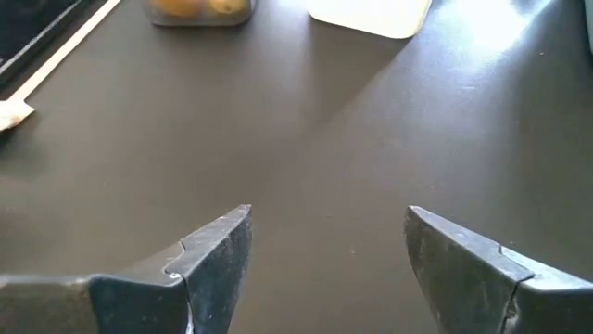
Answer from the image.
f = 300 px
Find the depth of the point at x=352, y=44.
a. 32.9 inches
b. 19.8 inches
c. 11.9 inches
c

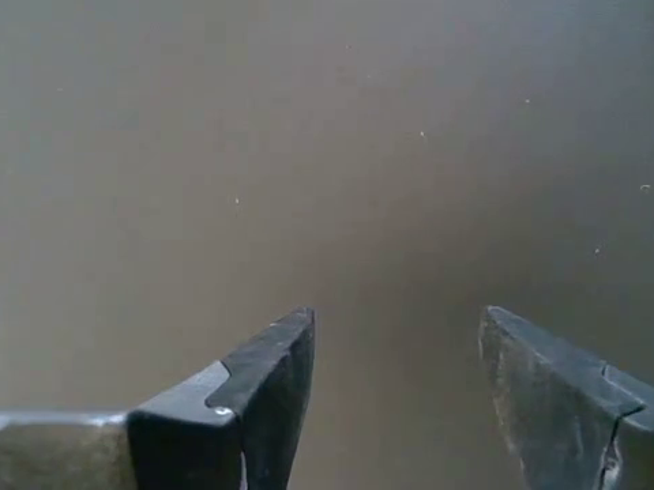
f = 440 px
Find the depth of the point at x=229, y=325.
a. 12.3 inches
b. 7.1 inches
b

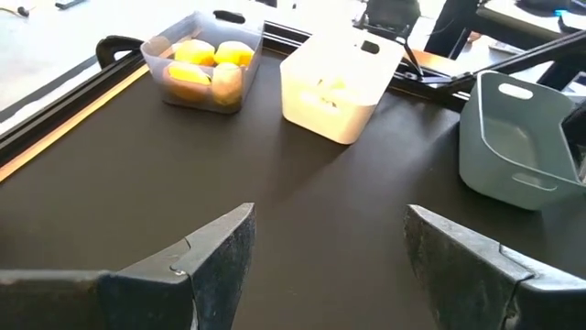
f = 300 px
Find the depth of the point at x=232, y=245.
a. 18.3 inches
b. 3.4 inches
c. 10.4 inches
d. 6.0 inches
b

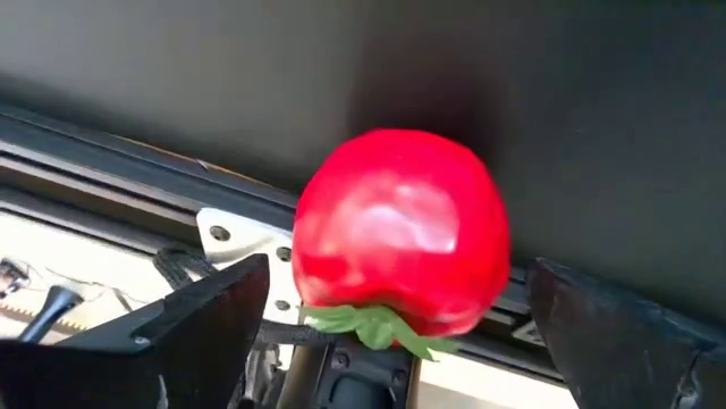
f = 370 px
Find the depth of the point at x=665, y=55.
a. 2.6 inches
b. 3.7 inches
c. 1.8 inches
b

